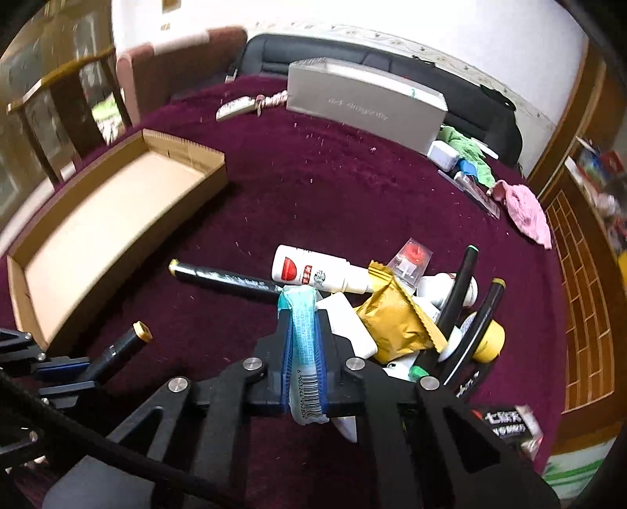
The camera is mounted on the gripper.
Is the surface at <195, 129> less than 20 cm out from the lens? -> nope
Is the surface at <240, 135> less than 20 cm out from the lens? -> nope
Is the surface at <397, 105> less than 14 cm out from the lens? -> nope
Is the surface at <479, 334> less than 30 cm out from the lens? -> yep
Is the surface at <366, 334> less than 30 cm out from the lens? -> yep
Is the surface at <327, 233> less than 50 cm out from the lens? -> yep
